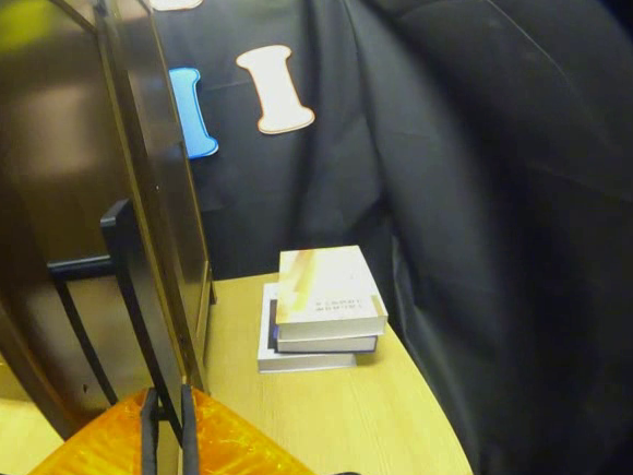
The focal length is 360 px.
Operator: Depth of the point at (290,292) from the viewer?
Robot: 0.593 m
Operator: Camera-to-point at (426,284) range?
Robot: 0.983 m
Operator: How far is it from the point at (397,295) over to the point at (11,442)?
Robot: 1.045 m
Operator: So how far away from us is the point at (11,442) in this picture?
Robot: 0.290 m
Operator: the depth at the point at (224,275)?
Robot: 1.048 m
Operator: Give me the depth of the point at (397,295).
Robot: 1.063 m
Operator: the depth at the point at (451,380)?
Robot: 0.882 m
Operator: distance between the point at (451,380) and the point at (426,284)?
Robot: 0.321 m
